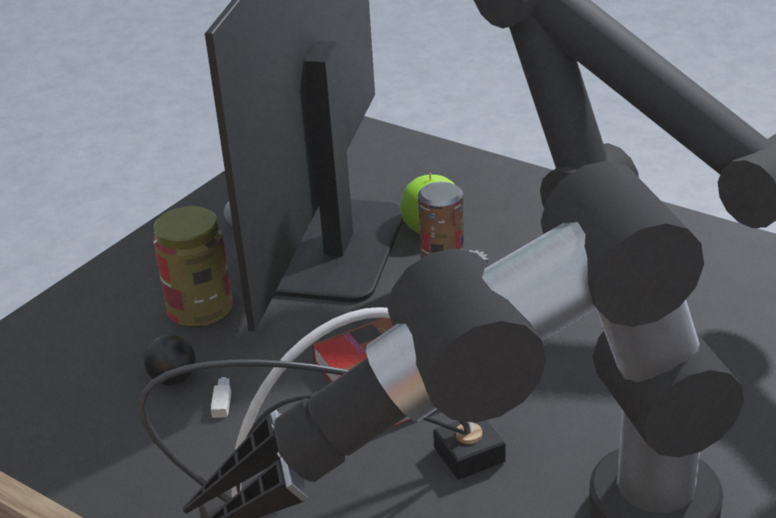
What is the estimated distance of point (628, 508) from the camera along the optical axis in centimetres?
116.2

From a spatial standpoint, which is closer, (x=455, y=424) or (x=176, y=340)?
(x=455, y=424)

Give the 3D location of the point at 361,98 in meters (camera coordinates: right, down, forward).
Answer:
(-0.036, -0.221, 1.715)

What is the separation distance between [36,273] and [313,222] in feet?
5.945

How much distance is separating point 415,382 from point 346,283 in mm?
583

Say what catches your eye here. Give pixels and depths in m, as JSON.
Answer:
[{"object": "monitor", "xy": [297, 148], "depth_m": 1.440}, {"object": "ball", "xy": [169, 358], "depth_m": 1.366}]

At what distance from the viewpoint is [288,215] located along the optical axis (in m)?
1.428

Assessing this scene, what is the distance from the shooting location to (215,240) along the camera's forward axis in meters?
1.442

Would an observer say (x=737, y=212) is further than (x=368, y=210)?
No

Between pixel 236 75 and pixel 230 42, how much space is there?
0.037m

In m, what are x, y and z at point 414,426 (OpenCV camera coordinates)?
(0.028, 0.178, 1.324)

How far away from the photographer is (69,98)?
13.475ft

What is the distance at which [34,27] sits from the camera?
15.137 ft

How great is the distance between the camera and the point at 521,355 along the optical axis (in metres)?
0.941

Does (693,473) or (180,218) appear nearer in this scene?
(693,473)

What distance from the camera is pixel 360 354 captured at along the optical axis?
4.560 feet

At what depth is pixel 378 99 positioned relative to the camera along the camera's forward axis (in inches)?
156.61

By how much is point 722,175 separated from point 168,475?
2.210 ft
